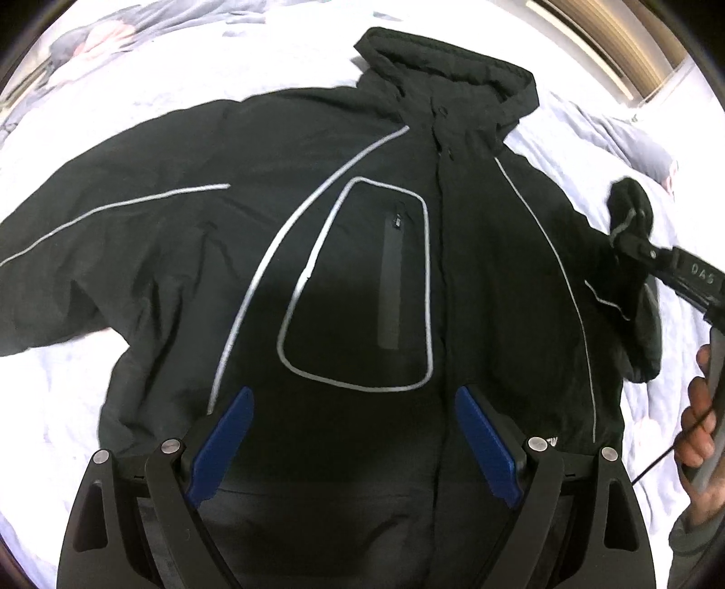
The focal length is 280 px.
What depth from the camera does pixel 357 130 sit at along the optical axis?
23.0 centimetres

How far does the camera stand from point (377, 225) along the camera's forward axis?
209 mm

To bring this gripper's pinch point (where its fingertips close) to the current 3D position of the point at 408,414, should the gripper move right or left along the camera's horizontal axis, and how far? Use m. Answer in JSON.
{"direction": "right", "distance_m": 0.034}

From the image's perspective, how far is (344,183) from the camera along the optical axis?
0.212m

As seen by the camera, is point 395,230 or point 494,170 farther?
point 494,170

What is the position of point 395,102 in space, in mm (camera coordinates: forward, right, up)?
(246, 42, 228)

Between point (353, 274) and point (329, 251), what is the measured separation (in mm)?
24

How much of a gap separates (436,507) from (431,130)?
35.4cm

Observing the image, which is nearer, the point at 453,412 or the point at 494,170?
the point at 453,412

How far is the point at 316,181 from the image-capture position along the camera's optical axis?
8.12 inches

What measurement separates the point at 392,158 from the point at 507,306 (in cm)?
17.0

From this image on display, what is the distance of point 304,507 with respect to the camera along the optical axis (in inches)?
5.56

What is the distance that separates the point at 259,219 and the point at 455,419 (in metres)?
0.202

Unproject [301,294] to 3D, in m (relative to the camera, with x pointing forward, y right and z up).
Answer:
(0.181, -0.037, 0.010)

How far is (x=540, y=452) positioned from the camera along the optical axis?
6.3 centimetres

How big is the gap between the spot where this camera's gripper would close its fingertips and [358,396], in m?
0.045

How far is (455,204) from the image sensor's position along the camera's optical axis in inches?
9.23

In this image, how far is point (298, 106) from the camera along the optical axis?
0.714ft

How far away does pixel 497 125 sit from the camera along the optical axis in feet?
0.897

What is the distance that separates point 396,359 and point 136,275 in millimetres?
195

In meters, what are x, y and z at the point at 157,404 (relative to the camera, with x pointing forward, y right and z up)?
(0.136, -0.127, -0.061)

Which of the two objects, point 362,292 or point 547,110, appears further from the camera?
point 547,110

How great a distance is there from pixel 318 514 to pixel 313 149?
0.278m

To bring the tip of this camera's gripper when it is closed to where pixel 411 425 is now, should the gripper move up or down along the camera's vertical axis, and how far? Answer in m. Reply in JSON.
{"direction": "down", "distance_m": 0.043}

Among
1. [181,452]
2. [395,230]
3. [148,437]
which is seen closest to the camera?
[181,452]

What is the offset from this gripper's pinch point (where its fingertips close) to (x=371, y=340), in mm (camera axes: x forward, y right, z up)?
(53, 9, 14)

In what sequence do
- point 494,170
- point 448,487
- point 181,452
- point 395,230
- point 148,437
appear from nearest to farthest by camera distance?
point 181,452 < point 148,437 < point 448,487 < point 395,230 < point 494,170
